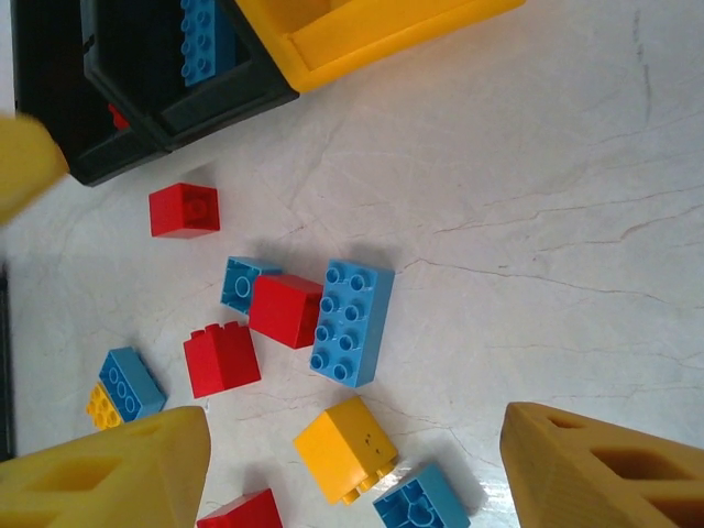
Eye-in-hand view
[request] To move the red lego at pixel (184, 211) to the centre of the picture, should it be slid left or right?
[reply] right
[request] Which direction, left or right, in the camera's frame, would you tell someone to slide the gripper so it sits level with the red lego at pixel (184, 211) side to side?
[reply] left
[request] After a quarter turn clockwise of the image, which of the small blue brick at pixel (135, 395) or the red lego at pixel (184, 211) lies closer to the right edge?
[reply] the red lego
